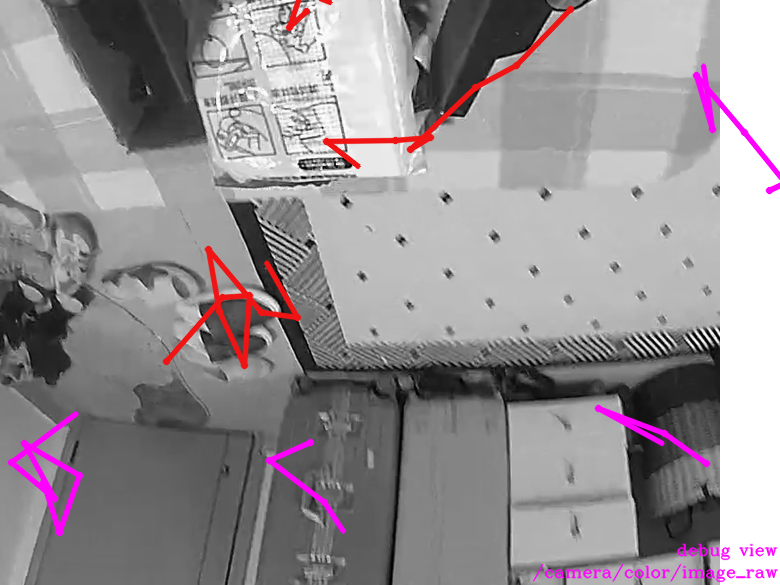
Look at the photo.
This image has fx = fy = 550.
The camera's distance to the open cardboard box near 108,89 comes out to 30.1 centimeters.
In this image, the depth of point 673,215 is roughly 108.9 centimeters.
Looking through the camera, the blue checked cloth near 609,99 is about 39.4 centimeters away.
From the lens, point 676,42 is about 34.3 centimeters away.
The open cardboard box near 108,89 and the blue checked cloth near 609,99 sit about 37.5 centimeters from each other.
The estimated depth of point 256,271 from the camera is 131.8 centimeters.
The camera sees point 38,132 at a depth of 45.6 centimeters.
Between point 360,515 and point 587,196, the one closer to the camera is point 587,196.
